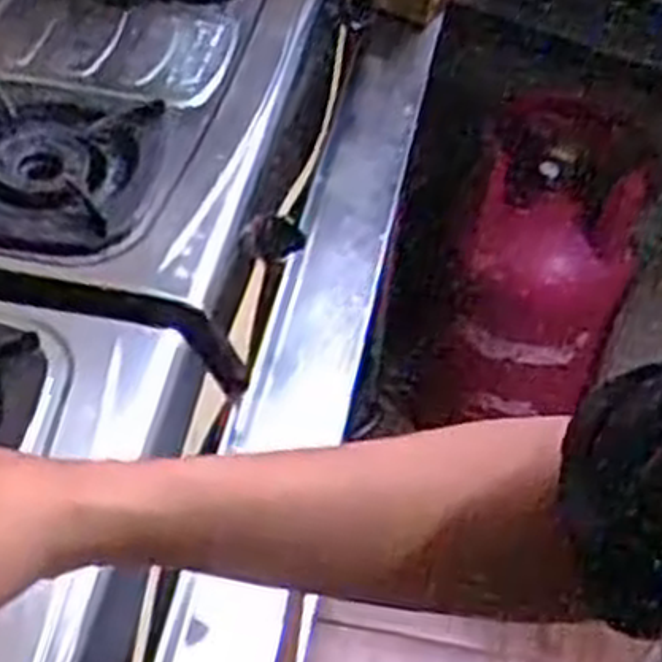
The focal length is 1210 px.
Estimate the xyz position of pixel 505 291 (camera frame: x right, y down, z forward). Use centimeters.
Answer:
(26.5, -6.1, 183.6)

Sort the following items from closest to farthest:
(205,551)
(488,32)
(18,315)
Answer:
(205,551) → (18,315) → (488,32)

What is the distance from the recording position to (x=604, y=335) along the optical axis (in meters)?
1.83

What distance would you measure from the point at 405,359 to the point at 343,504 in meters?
1.39

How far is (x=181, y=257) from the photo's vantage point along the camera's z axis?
1.00 metres

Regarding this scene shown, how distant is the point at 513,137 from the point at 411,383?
0.42 metres

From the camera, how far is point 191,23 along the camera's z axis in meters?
1.28

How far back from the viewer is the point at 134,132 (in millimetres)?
1106

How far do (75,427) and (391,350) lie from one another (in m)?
1.00

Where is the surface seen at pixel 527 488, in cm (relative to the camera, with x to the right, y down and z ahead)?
(8.0, 6.3, 49.1)

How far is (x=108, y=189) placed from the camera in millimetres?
1055

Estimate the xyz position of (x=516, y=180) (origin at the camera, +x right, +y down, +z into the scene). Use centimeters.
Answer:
(26.7, -21.7, 173.4)

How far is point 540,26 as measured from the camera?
1.66 m

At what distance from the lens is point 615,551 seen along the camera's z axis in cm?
51.9

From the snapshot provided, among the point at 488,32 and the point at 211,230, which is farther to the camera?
the point at 488,32

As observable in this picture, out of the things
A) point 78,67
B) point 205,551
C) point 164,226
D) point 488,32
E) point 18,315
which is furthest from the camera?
point 488,32

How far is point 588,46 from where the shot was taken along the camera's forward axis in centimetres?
164.5

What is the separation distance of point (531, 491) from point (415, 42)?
1.12m

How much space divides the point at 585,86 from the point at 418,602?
1.27 metres

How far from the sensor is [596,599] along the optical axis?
52.1 cm

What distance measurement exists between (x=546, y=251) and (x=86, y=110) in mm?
871

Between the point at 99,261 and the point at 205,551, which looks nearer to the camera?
the point at 205,551
